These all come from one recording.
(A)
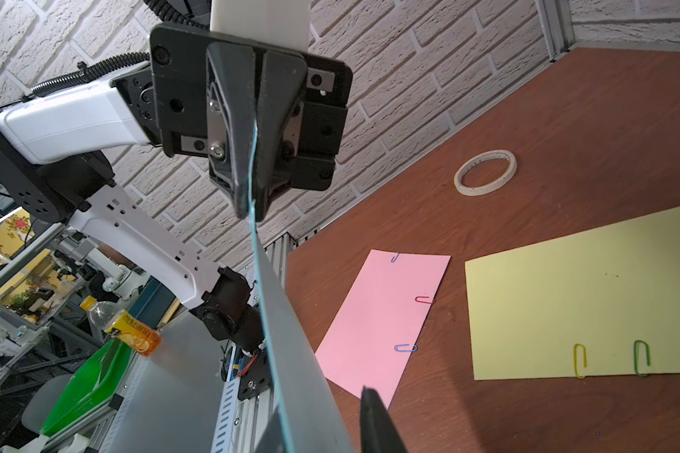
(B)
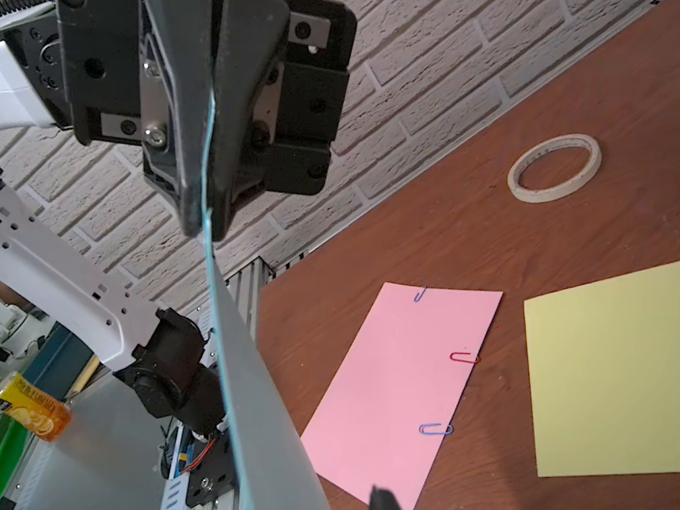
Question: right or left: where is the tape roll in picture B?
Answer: right

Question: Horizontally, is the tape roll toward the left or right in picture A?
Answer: right

